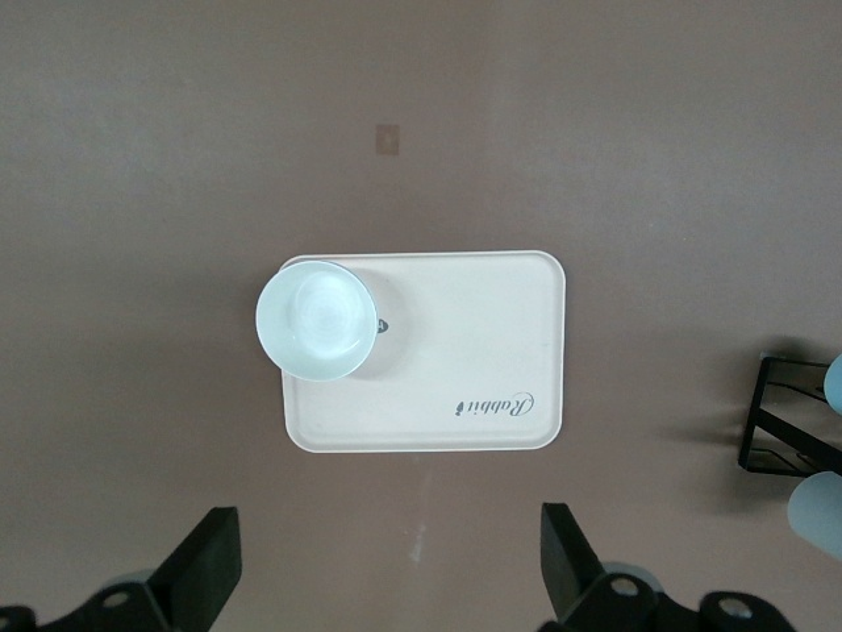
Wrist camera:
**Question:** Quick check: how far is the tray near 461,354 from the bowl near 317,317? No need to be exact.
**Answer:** 0.16 m

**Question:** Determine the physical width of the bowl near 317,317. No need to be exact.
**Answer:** 0.12 m

